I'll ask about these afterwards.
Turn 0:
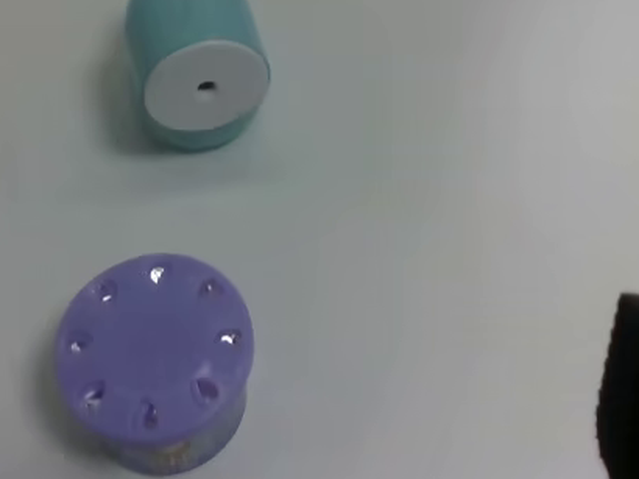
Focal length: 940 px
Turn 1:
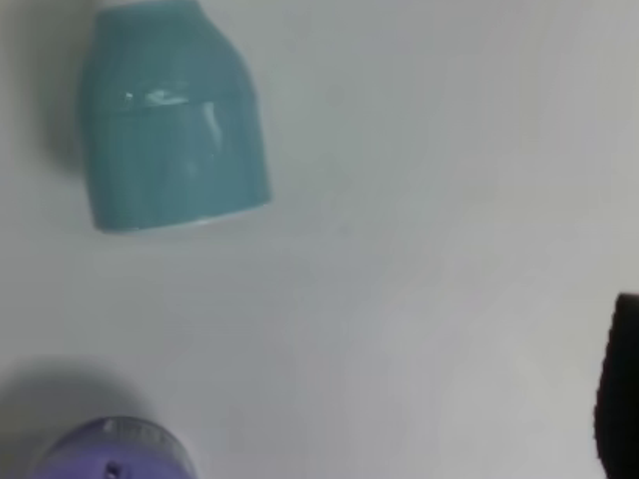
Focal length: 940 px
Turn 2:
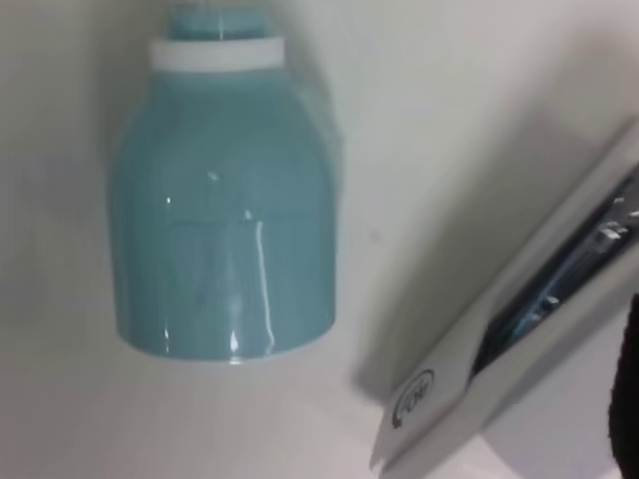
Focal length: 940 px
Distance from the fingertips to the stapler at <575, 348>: 14.5 cm.
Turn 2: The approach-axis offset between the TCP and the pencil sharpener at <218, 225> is 9.5 cm.
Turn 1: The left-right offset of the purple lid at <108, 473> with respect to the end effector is 5.5 cm left.
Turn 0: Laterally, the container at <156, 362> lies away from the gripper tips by 4.3 cm left.
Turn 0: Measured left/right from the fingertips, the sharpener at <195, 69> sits 3.2 cm left.
